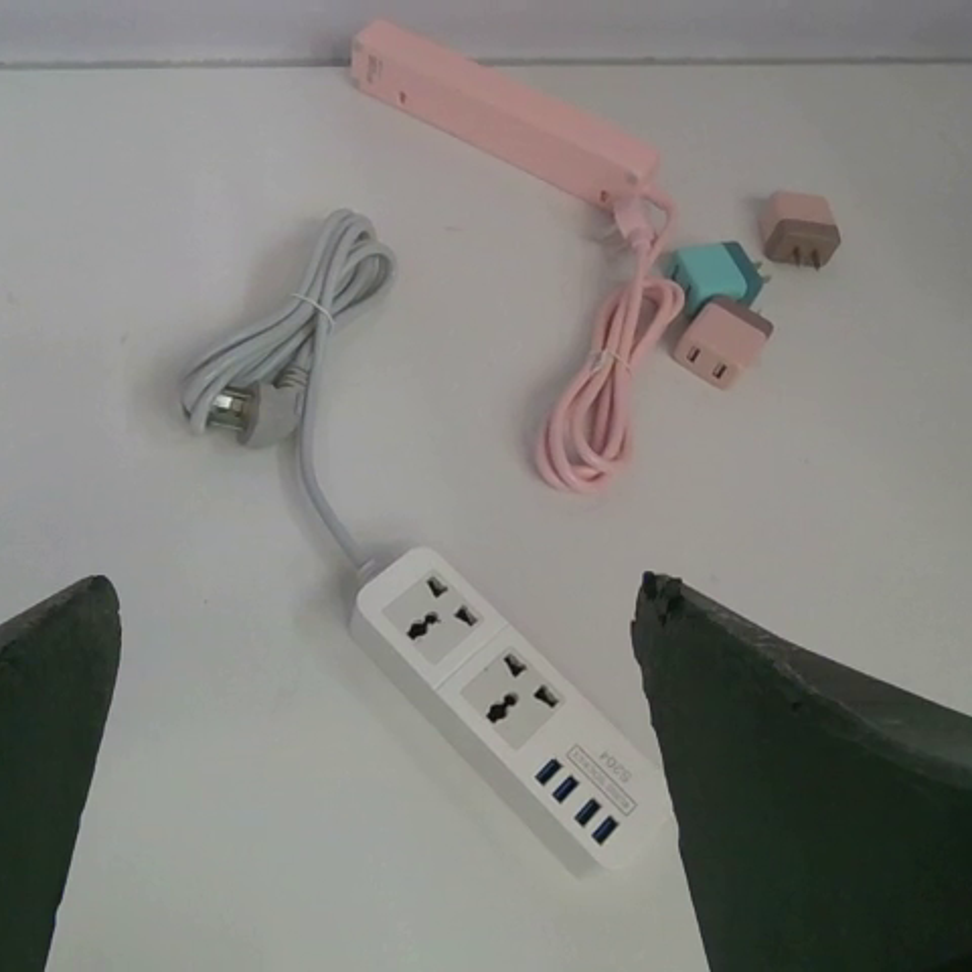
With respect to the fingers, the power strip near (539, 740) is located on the right.
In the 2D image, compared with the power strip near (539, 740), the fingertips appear higher.
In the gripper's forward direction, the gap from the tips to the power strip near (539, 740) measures 6.9 centimeters.
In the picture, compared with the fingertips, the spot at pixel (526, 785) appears lower.
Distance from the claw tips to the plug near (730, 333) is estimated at 42.5 centimeters.
